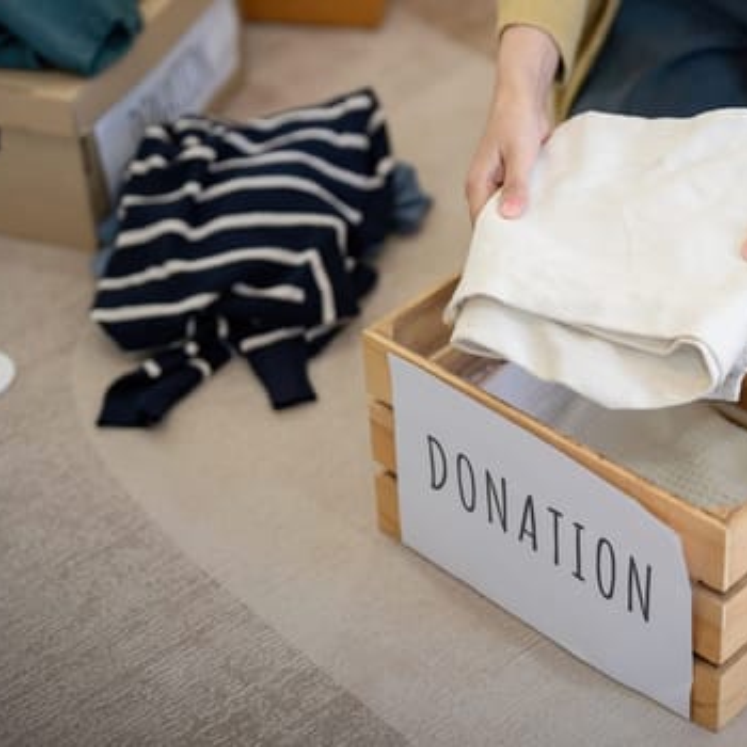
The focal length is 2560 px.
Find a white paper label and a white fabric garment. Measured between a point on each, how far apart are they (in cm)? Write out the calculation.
White paper label: at (543, 538), depth: about 209.2 cm
White fabric garment: at (637, 259), depth: about 200.2 cm
Offset across the image: about 23.7 cm
Depth offset = 209.2 - 200.2 = 9.0 cm
Distance = sqrt(offset across the image^2 + depth offset^2) = sqrt(23.7^2 + 9.0^2) = 25.4 cm
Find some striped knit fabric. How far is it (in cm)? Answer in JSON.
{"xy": [242, 248], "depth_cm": 249.8}
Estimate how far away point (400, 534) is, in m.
2.26
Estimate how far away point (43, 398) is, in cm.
244.8
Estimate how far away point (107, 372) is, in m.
2.49
